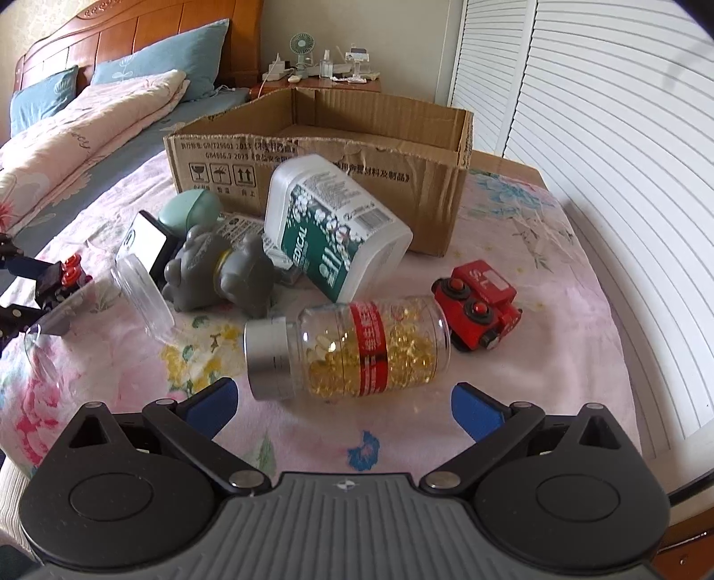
[request] If the robot picked up the pill bottle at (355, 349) and set it down at the cardboard box at (415, 182), would the object move farther from the camera or closer to the camera?
a: farther b: closer
[reply] a
[request] Would the pill bottle be narrow enough to fit between fingers spread 2 cm apart?
a: Yes b: No
[reply] b
[request] With respect to the pill bottle, does the cardboard box at (415, 182) appear down or up in the frame?
a: down b: up
[reply] b
